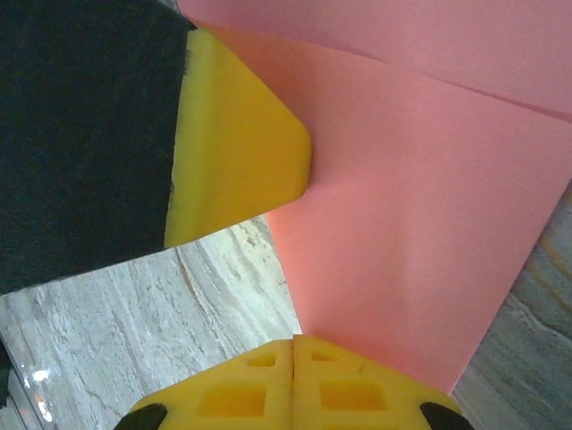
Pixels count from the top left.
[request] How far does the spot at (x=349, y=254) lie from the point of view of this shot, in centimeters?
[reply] About 9.2 centimeters.
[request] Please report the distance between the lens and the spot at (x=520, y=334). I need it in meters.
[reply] About 0.072 meters.
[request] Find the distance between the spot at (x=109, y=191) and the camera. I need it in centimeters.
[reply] 6.0 centimeters, roughly.
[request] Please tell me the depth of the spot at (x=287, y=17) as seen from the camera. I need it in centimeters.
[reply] Depth: 9.3 centimeters.
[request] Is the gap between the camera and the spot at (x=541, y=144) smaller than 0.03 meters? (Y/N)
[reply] N.
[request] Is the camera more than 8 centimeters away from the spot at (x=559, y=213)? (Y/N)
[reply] N.
